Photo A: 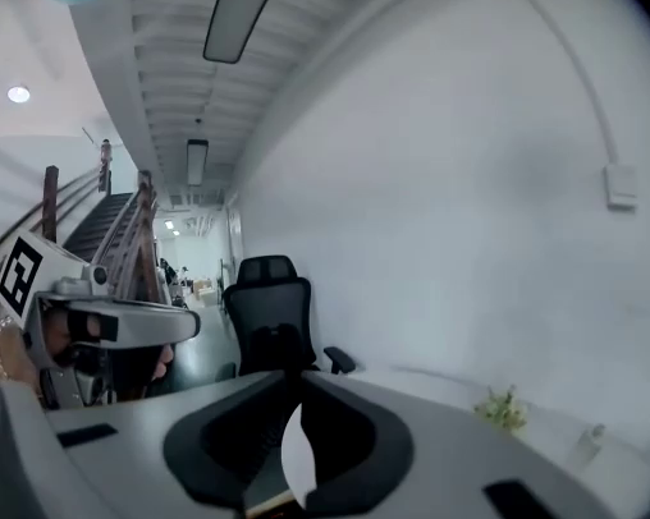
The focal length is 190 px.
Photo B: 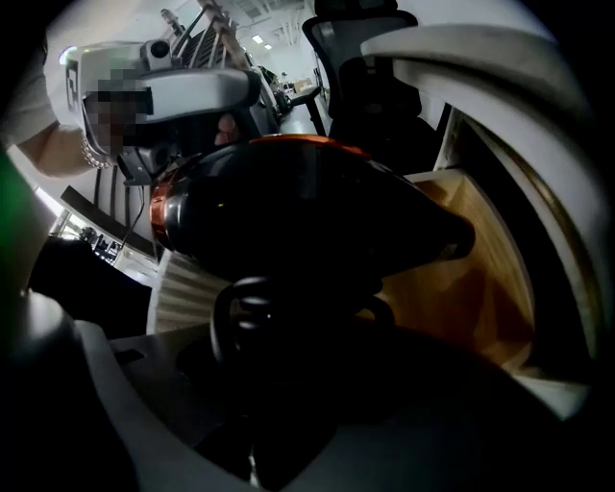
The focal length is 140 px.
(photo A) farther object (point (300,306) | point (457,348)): Point (300,306).
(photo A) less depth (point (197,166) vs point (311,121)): Point (311,121).
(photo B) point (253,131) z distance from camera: 1374 millimetres.
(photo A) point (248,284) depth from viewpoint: 1084 millimetres.
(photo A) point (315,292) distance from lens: 1231 millimetres.
